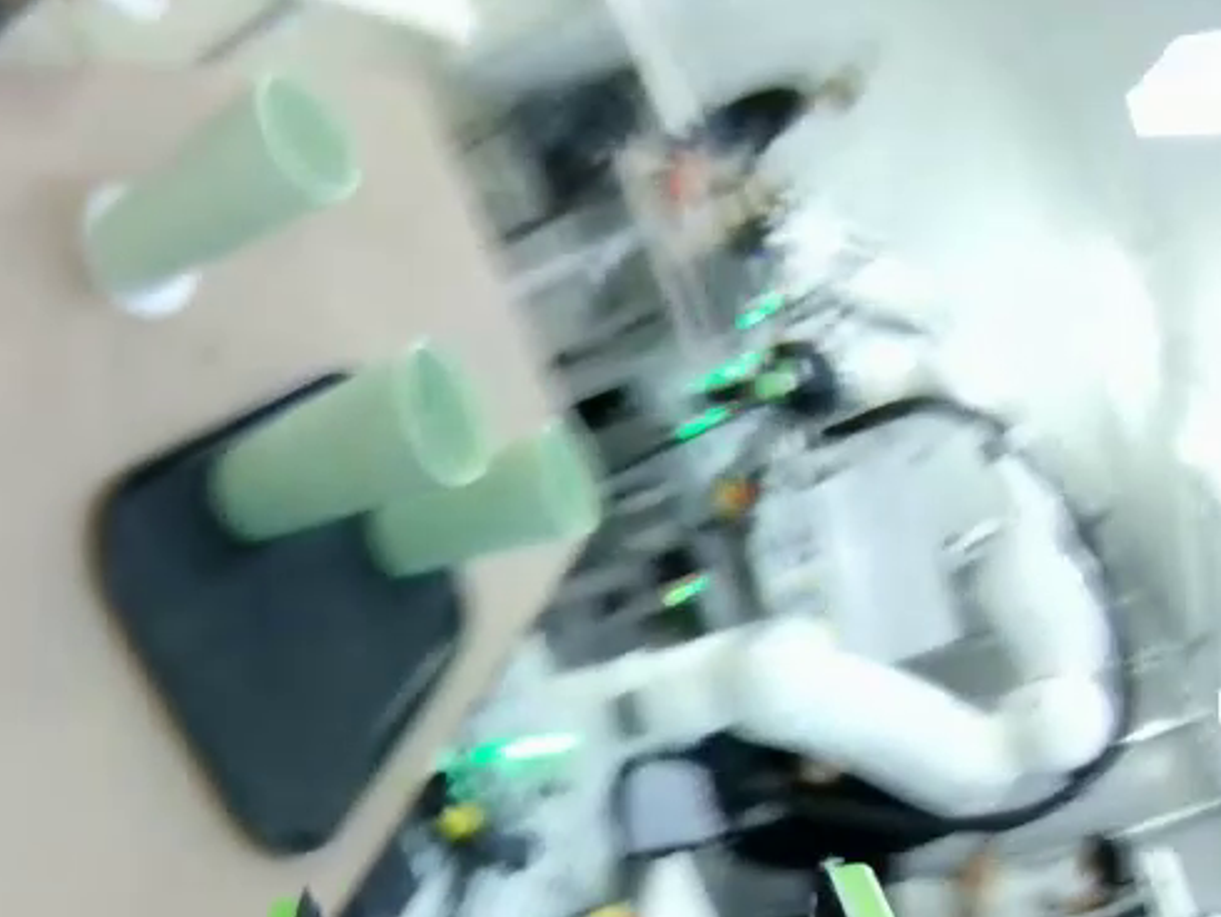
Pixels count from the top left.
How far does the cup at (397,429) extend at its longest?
Looks like 18.3 cm.
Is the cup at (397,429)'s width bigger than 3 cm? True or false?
True
